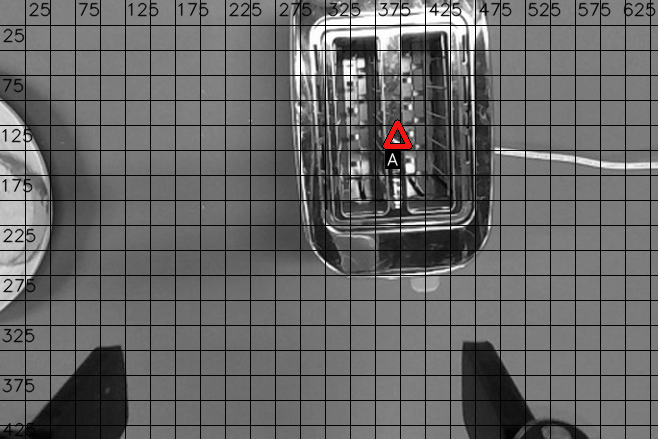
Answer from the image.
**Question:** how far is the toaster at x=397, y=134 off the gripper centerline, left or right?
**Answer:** right by 6.4 cm

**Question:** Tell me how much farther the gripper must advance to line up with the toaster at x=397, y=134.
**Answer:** 28.7 cm

